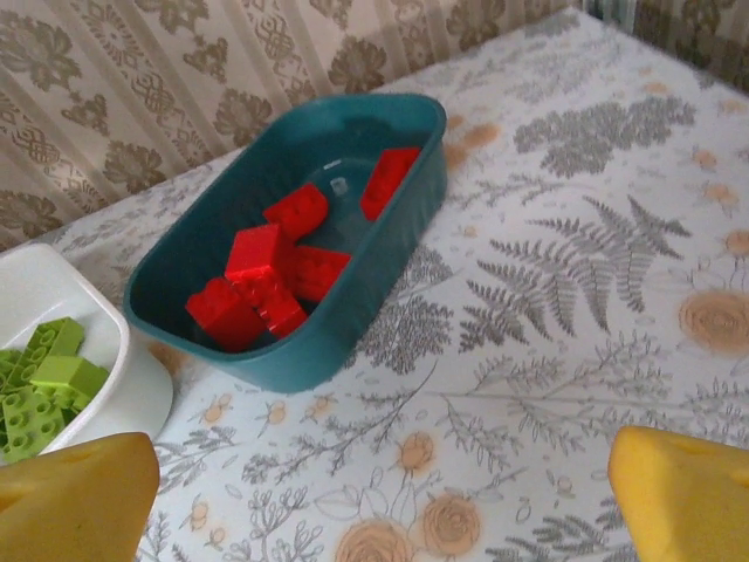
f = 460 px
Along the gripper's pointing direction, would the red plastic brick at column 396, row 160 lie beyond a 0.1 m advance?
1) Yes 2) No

1) Yes

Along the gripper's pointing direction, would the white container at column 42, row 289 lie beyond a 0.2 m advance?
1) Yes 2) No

1) Yes

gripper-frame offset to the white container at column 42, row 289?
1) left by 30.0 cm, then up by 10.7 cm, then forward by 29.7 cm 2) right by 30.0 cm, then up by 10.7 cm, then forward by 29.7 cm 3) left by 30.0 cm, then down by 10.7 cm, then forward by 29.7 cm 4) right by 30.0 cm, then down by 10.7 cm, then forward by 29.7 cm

3) left by 30.0 cm, then down by 10.7 cm, then forward by 29.7 cm

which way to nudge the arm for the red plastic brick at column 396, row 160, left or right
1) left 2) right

2) right

